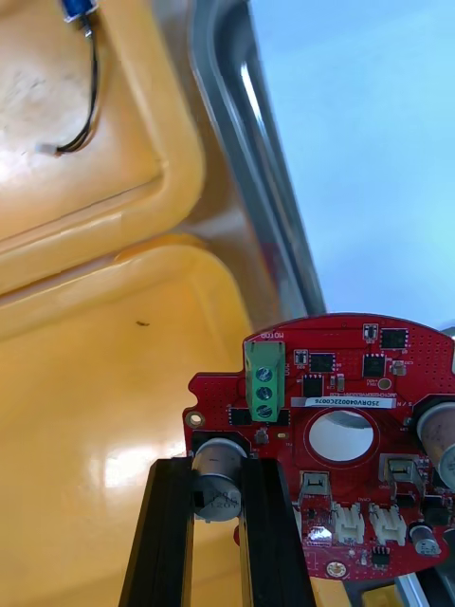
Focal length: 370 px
depth reading for the surface at (304, 127) - 0.20 m
depth reading for the surface at (258, 211) - 0.21 m
depth reading for the surface at (180, 53) - 0.19 m
depth reading for the surface at (32, 465) - 0.26 m
